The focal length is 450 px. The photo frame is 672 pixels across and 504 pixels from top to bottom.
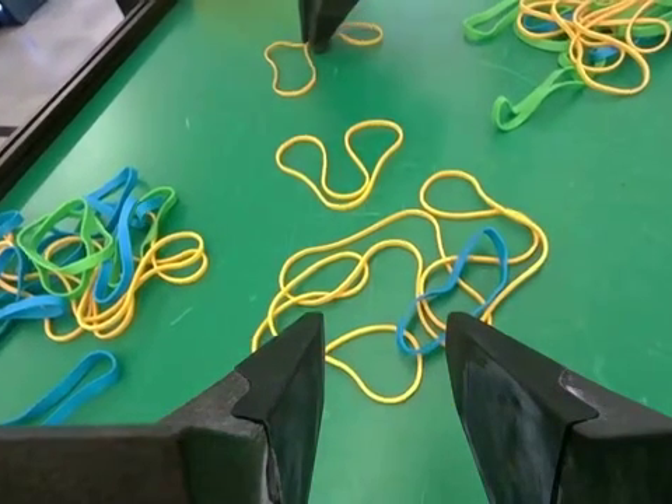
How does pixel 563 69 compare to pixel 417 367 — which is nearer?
pixel 417 367

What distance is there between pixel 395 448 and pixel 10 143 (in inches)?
14.87

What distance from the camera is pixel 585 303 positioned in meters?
0.205

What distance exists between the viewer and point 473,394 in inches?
3.43

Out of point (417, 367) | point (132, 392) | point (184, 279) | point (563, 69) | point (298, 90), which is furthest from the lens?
point (298, 90)

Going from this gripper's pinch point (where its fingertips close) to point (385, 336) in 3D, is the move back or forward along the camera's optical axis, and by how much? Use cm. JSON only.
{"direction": "forward", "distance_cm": 10.7}

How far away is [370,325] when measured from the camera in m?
0.221

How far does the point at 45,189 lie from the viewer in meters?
0.344

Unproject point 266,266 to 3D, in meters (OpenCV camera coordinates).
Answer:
(-0.039, 0.008, 0.256)

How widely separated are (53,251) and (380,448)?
23.4 cm

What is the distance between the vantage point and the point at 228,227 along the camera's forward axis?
0.919 ft

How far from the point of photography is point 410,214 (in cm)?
25.6

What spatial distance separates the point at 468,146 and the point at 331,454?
7.61 inches

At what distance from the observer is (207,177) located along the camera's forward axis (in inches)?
12.29

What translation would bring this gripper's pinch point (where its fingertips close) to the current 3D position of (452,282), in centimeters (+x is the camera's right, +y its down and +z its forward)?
(4.5, -0.5, 10.9)

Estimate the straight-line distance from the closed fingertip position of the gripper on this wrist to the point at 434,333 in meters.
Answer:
0.109

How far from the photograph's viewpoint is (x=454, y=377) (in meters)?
0.098

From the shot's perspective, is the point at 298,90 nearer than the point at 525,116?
No

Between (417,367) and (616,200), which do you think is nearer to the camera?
(417,367)

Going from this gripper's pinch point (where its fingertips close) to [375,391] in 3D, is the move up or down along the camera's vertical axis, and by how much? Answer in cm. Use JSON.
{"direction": "down", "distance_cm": 4.2}

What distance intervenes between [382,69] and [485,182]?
14.0cm

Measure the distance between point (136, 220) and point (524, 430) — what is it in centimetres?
27.5

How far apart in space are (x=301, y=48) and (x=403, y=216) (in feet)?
0.692

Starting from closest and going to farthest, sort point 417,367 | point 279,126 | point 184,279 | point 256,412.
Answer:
point 256,412
point 417,367
point 184,279
point 279,126

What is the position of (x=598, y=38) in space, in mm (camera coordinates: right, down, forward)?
(169, -138, 288)

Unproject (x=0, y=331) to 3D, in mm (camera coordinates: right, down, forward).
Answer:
(-196, 46, 265)

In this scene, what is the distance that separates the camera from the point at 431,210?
252 millimetres
